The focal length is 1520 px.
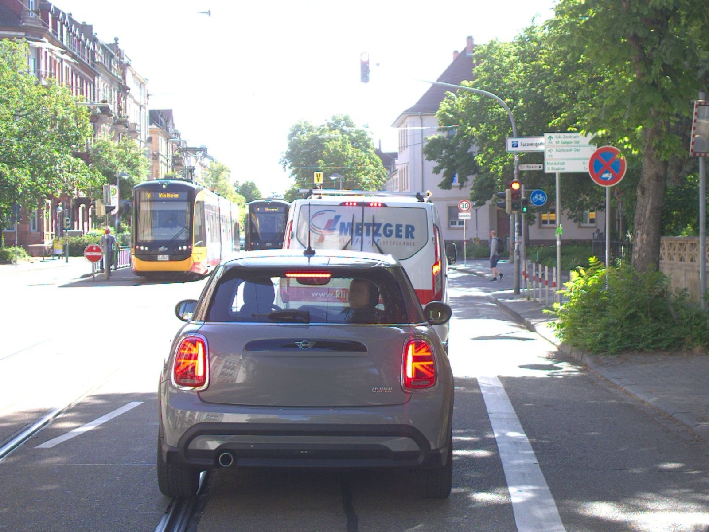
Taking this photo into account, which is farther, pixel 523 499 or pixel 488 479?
pixel 488 479

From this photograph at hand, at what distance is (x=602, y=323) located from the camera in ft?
67.8

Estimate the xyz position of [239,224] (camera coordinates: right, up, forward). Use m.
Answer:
(-5.04, 1.80, 66.74)

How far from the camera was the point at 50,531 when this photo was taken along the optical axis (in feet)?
25.8

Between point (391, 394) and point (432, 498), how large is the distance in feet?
2.38

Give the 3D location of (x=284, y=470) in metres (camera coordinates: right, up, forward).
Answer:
(-0.38, -1.09, 8.20)

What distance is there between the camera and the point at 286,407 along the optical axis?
27.3 feet

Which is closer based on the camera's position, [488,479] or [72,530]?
[72,530]

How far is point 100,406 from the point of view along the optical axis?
536 inches

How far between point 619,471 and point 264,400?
127 inches

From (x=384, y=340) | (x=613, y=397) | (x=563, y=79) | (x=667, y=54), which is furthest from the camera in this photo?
(x=563, y=79)

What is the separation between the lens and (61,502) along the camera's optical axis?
8790 millimetres

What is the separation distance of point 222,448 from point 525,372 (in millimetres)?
10266

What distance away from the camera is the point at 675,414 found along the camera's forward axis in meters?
14.0

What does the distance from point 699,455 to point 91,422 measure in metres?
4.88

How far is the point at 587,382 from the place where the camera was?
56.5 ft

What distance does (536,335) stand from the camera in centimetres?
2565

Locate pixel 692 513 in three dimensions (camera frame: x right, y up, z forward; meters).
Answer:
(1.98, -1.44, 8.89)

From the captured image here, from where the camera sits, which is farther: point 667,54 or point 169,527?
point 667,54

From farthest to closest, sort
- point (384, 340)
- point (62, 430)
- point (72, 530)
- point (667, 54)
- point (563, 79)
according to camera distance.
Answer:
point (563, 79) > point (667, 54) > point (62, 430) > point (384, 340) > point (72, 530)

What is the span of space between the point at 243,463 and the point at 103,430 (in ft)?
13.2

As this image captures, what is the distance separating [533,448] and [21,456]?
373 cm

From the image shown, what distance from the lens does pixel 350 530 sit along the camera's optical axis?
7953mm
